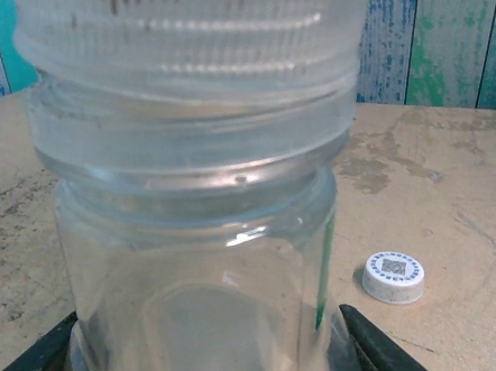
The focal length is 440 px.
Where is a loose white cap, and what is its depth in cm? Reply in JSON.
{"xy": [394, 275], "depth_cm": 22.4}
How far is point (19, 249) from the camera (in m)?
0.291
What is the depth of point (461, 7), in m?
0.490
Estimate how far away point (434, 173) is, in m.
0.348
